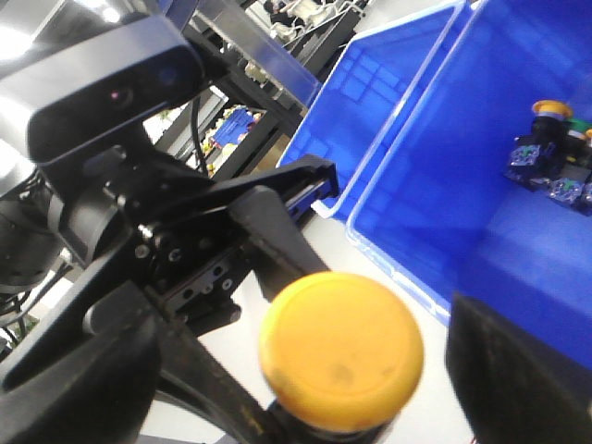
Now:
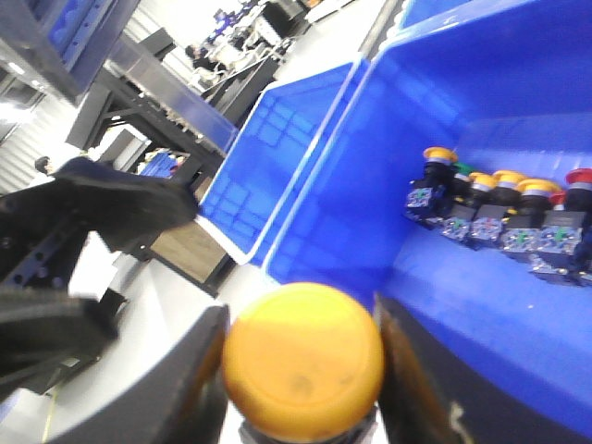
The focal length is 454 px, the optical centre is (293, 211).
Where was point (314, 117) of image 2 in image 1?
[401, 71]
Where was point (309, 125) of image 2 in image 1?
[395, 79]
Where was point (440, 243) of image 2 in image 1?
[545, 206]
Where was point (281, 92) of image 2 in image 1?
[368, 42]
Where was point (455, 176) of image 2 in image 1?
[568, 133]
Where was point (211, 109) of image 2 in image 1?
[293, 61]
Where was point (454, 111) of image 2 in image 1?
[570, 61]
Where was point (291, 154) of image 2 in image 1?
[375, 109]
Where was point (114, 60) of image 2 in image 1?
[201, 11]
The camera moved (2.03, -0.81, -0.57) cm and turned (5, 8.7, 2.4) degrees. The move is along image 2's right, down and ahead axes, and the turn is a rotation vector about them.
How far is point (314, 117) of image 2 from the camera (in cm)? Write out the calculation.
In image 1: (401, 71)
Lens distortion: small
Corrected for the turn = (401, 71) rotated by (-5, -8.7, -2.4) degrees = (324, 113)
Shift in x = 324 - 314 = 10 px
Pixels from centre = 324 - 293 = 31 px
Depth = (focal length × move right - pixels from centre × move ahead) / shift = (454 × 2.03 - 31 × (-0.57)) / 10 = (921.62 - (-17.67)) / 10 = 939.29 / 10 = 93.9 cm
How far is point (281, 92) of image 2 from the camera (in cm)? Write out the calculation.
In image 1: (368, 42)
Lens distortion: small
Corrected for the turn = (368, 42) rotated by (-5, -8.7, -2.4) degrees = (291, 86)
Shift in x = 291 - 281 = 10 px
Pixels from centre = 291 - 293 = -2 px
Depth = (focal length × move right - pixels from centre × move ahead) / shift = (454 × 2.03 - (-2) × (-0.57)) / 10 = (921.62 - 1.14) / 10 = 920.48 / 10 = 92.0 cm
